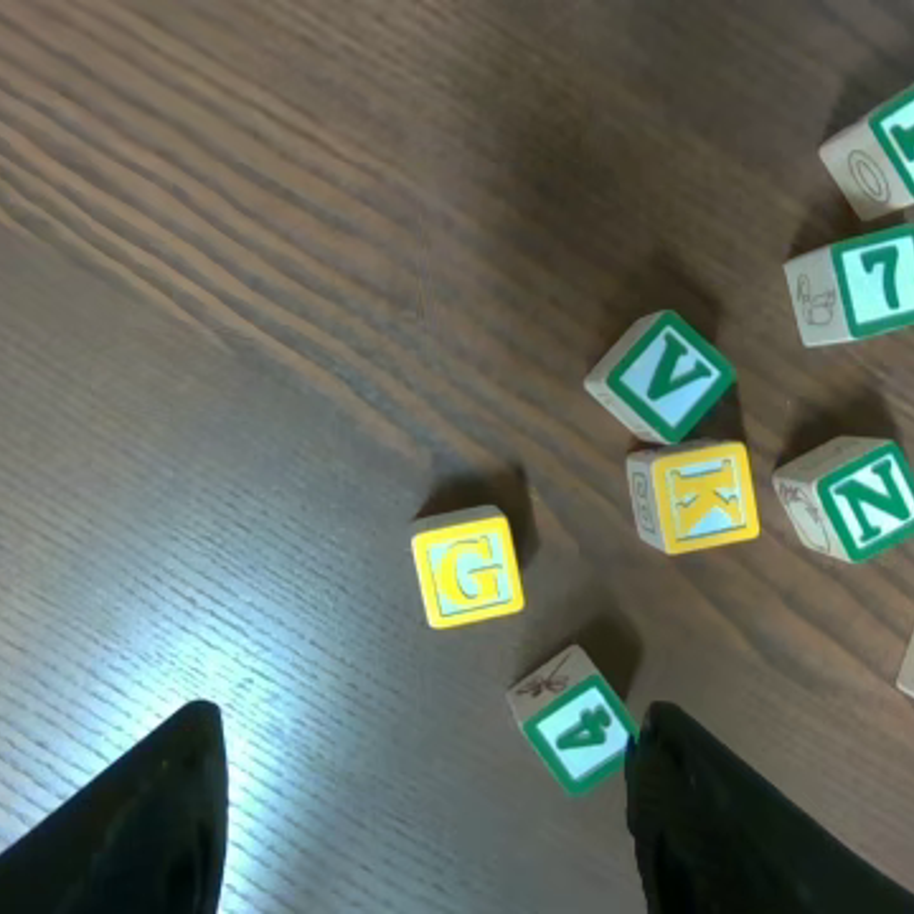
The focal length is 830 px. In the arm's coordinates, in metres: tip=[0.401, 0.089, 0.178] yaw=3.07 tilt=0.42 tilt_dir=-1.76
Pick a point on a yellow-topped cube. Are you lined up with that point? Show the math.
Yellow-topped cube: at (463, 554)
Going straight down, the gripper lands at: (391, 538)
Error right in the image ≈ 0.021 m
Error up in the image ≈ -0.001 m
Image right, in the arm's axes = (cos(yaw), sin(yaw)) = (cos(3.07), sin(3.07)) = (-0.997, 0.072)
Image up, in the arm's axes = (-sin(yaw), cos(yaw)) = (-0.072, -0.997)
Move = error right × image right + error up × image up = 0.021 × (-0.997, 0.072) + (-0.001) × (-0.072, -0.997) = (-0.021, 0.003) m
Goal = tip + move = (0.401, 0.089) + (-0.021, 0.003) = (0.380, 0.092) m
Length of the move = √((-0.021)² + 0.003²) = 0.021 m
Lined up (within 0.02 m)? 0.021 ≥ 0.02, so no
